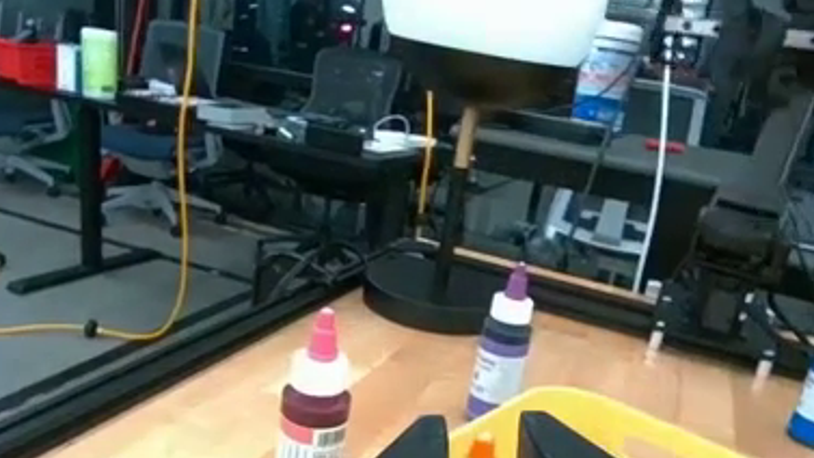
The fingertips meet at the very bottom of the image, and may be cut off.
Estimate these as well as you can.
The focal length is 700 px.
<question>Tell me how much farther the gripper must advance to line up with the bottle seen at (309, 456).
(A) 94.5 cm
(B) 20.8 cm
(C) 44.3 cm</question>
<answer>B</answer>
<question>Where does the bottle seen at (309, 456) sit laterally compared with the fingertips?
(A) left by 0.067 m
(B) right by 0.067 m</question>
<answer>A</answer>
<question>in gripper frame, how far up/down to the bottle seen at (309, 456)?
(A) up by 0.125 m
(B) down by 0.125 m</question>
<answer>B</answer>
